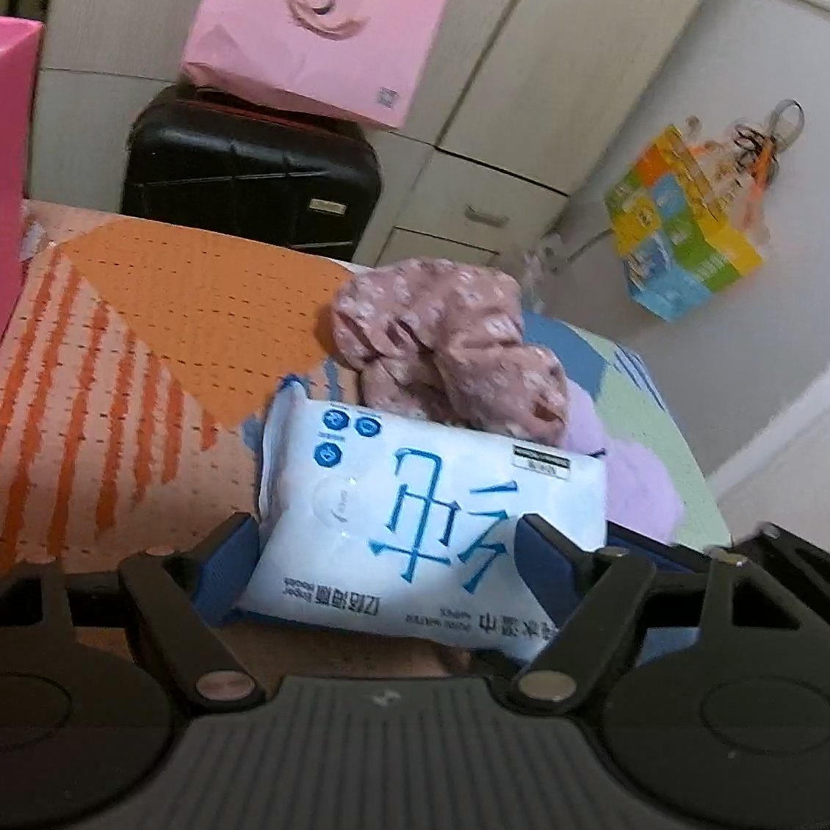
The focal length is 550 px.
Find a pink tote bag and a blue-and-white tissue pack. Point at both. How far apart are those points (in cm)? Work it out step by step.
Pink tote bag: pixel (321, 30), depth ≈ 59.5 cm
Blue-and-white tissue pack: pixel (390, 517), depth ≈ 14.9 cm
Gap across the image ≈ 51.9 cm
Depth gap = 59.5 - 14.9 = 44.6 cm
Straight-line distance = sqrt(gap across the image^2 + depth gap^2) = sqrt(51.9^2 + 44.6^2) = 68.4 cm
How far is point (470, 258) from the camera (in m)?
1.150
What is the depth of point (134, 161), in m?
0.605
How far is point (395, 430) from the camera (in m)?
0.160
